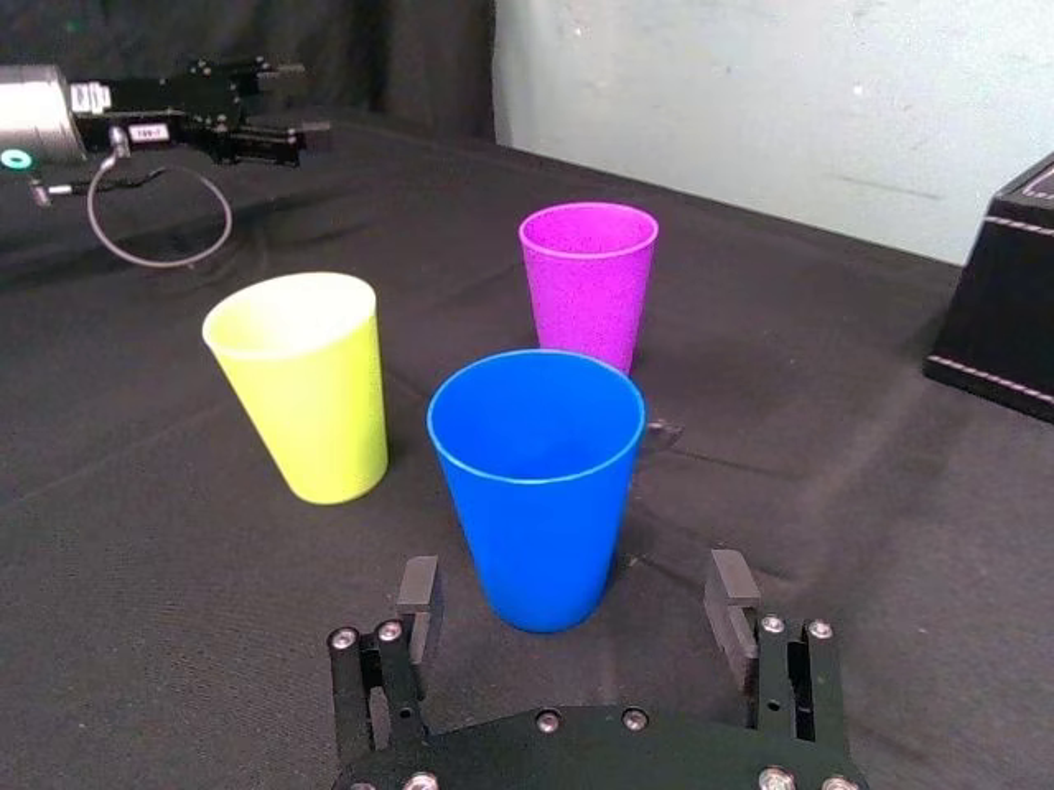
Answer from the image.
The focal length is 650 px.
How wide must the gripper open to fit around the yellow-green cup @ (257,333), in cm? Probably around 5.2 centimeters.
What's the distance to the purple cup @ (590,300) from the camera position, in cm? About 28.7 centimeters from the camera.
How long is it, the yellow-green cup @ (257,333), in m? around 0.092 meters
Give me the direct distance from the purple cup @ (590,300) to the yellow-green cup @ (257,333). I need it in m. Just about 0.140 meters.
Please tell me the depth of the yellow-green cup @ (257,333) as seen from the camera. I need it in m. 0.260 meters from the camera.
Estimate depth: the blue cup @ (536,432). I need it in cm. Close to 22.8 centimeters.
